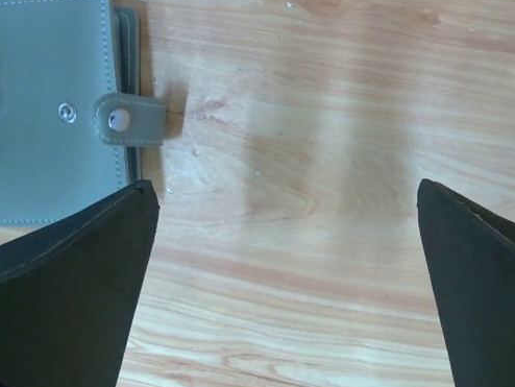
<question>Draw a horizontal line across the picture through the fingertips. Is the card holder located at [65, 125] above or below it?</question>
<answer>above</answer>
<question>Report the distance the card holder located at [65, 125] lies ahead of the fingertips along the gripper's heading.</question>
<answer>5.1cm</answer>
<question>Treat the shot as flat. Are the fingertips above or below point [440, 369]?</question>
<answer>above</answer>
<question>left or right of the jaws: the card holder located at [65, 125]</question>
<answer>left</answer>
